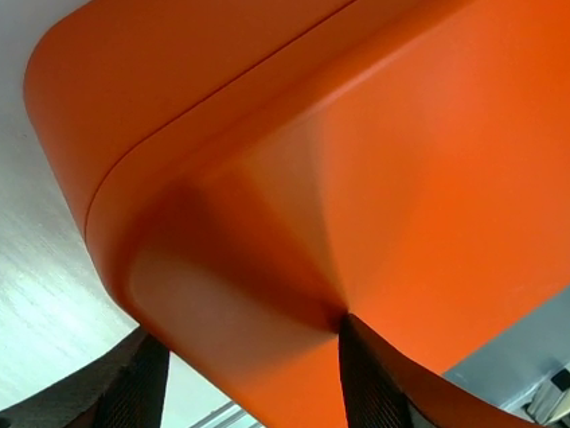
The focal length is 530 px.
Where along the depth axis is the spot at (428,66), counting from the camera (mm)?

99 millimetres or so.

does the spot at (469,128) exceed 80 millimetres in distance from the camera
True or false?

True.

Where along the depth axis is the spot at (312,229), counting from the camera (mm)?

Somewhere near 112 millimetres.

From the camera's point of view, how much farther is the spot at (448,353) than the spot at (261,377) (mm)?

Just about 58 millimetres.

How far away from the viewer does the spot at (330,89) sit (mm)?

92 millimetres from the camera.

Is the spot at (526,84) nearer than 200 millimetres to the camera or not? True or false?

True.

